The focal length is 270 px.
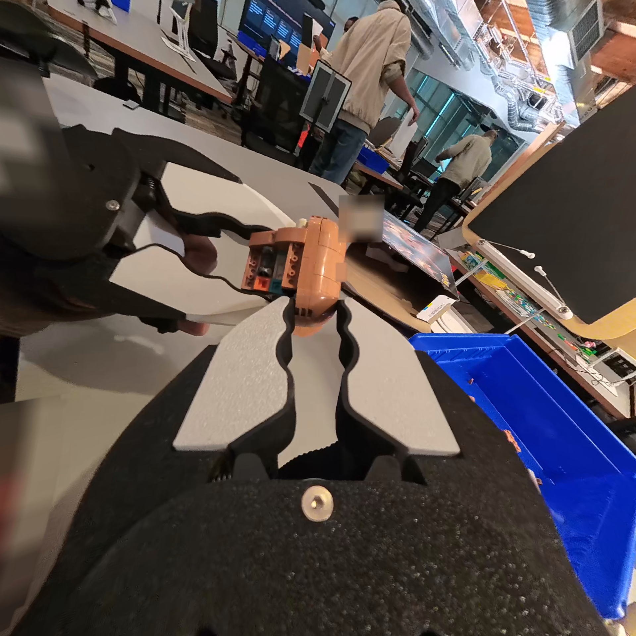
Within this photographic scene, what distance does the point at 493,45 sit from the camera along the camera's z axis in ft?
15.841

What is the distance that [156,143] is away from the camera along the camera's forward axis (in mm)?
146

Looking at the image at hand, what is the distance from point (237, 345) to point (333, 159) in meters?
2.486

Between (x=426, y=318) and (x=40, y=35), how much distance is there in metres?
0.700

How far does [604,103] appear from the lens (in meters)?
4.357

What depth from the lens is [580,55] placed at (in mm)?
3115

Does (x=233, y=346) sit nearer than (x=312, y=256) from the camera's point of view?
Yes

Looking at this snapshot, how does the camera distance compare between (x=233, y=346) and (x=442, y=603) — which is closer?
(x=442, y=603)

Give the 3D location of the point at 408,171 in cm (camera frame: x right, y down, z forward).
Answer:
(125.9, -204.1, 370.8)

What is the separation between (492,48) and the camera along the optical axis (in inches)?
191.95

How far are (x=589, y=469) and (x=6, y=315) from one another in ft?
2.035

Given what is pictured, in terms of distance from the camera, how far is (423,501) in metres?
0.051

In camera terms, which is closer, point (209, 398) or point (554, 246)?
point (209, 398)

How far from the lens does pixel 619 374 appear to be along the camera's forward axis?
1486mm

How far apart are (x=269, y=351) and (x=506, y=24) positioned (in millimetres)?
7291

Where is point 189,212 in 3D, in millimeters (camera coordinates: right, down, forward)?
(-69, -56, 143)

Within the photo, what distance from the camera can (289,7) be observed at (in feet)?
14.963

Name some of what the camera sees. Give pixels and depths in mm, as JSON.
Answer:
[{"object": "model", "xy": [309, 265], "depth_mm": 132}, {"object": "blue bin", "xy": [516, 396], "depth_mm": 424}, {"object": "black panel", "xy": [567, 223], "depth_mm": 483}]
